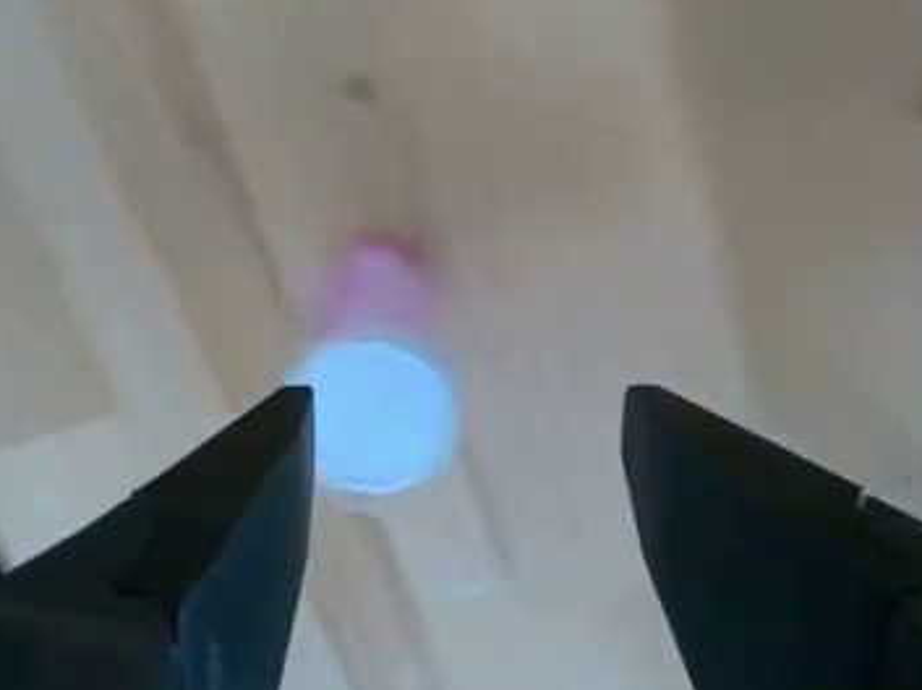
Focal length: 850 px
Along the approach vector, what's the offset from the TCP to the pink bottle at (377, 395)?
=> That'd be 2.2 cm.
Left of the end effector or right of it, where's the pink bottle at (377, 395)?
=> From what I can see, left.
